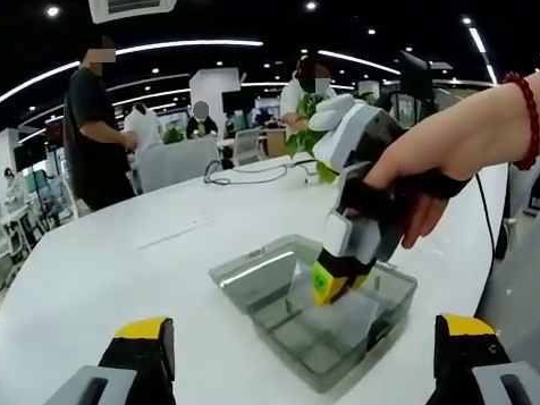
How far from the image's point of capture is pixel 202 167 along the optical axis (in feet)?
4.160

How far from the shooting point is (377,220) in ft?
0.539

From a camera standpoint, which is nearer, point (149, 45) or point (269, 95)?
point (149, 45)

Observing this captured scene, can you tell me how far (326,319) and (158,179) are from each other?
1.117 meters

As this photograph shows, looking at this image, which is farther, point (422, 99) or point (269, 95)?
point (269, 95)

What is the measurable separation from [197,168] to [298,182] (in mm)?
660

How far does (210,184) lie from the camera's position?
990 millimetres

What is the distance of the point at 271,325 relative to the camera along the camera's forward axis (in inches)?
10.01

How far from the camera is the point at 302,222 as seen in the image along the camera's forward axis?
1.702 feet

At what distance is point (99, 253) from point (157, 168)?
0.710m

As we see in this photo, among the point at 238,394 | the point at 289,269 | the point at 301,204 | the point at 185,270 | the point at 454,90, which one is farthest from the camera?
the point at 454,90

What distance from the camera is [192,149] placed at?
123.4cm

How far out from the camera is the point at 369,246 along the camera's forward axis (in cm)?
16.9

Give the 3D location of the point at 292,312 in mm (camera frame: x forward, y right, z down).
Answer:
(268, 24, 134)

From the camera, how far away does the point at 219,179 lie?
1033mm

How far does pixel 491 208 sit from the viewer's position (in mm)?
429

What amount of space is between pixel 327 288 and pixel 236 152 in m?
3.035

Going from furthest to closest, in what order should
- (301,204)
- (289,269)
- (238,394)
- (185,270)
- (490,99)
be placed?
(301,204)
(185,270)
(289,269)
(238,394)
(490,99)

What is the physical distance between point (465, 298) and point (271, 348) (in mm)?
259

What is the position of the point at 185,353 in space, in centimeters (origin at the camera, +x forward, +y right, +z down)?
(22.6, -10.5, 17.2)

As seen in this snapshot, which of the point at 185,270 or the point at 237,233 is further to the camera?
the point at 237,233

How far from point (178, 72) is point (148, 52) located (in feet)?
4.324

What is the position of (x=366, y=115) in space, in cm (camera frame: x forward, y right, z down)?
(17.0, 7.5, -7.1)
